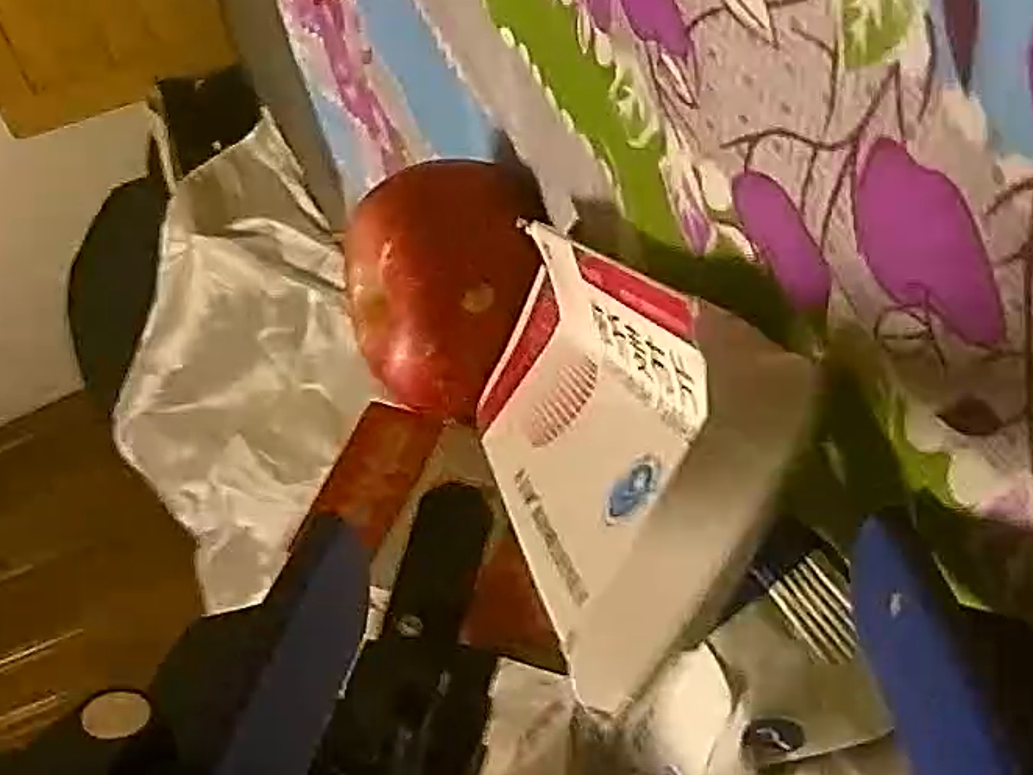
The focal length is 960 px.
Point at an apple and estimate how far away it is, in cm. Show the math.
Position in the image: (437, 248)
Endpoints: (385, 388), (479, 162)
Span in the image = √((479 - 385)² + (388 - 162)²) = 245 px
Physical span ≈ 6.6 cm
Distance = focal length · physical span / span in the image = 960 · 6.6 / 245 = 25.9 cm
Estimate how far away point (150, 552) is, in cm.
208.2
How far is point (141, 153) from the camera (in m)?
1.91
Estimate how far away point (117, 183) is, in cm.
194.0
